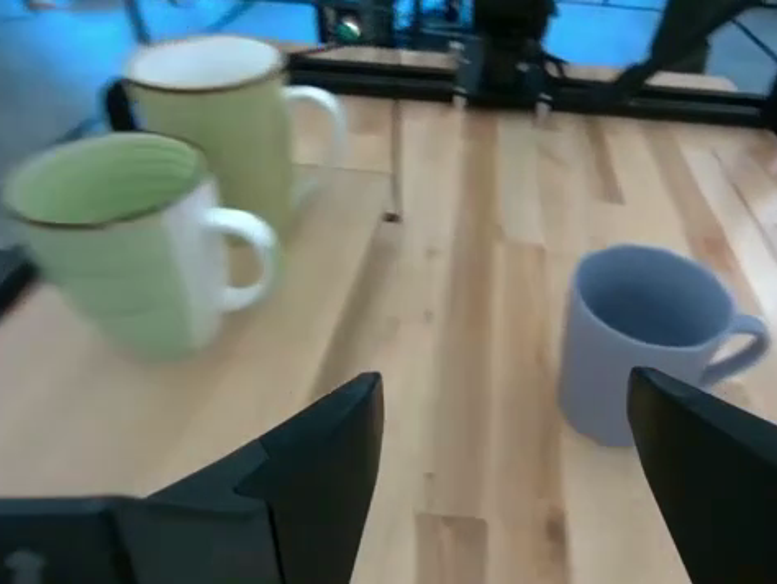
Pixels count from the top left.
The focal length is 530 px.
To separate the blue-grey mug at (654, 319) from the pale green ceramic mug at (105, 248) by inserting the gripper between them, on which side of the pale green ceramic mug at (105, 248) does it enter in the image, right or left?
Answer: right
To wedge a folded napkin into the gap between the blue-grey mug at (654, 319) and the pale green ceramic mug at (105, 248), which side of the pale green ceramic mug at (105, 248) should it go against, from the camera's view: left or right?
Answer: right
